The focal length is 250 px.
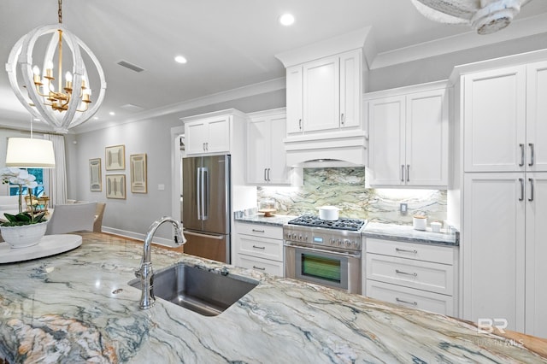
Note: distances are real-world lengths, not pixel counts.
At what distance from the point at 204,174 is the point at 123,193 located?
345 cm

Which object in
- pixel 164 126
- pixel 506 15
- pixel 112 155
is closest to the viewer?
pixel 506 15

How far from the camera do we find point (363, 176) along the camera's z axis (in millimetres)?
2893

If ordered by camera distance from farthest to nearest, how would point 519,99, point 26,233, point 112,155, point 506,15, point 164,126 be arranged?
point 112,155 > point 164,126 > point 519,99 > point 26,233 > point 506,15

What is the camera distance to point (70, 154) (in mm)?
6652

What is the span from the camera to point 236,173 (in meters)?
3.18

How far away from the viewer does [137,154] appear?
529 centimetres

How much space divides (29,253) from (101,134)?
18.5 ft

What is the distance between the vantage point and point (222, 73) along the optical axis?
3271mm

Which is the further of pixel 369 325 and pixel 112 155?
pixel 112 155

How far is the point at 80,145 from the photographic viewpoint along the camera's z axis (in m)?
6.60

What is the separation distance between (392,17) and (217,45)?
5.53 feet

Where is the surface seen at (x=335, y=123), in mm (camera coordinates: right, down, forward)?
(644, -609, 2557)

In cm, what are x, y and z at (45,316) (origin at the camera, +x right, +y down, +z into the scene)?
(-80, 47, 86)

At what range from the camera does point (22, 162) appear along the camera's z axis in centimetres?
328

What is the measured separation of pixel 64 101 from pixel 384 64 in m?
3.14

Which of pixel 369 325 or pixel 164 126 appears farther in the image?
pixel 164 126

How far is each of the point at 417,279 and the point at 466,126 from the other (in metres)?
1.34

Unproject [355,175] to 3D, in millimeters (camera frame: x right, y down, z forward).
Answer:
(983, -76, 2932)

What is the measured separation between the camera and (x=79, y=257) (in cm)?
151

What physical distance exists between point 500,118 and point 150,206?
5.45 metres

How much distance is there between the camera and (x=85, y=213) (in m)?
3.36

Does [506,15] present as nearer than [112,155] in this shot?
Yes
